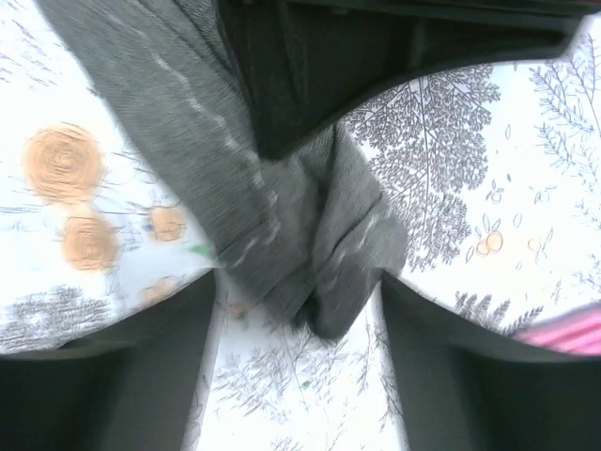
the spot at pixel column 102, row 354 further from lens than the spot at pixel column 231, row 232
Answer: Nope.
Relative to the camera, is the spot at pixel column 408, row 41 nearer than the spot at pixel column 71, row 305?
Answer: Yep.
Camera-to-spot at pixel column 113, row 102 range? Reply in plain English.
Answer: 0.179 m.
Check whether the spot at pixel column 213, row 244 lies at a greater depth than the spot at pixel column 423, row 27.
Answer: Yep.
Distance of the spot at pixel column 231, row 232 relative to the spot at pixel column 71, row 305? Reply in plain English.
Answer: Around 0.091 m.
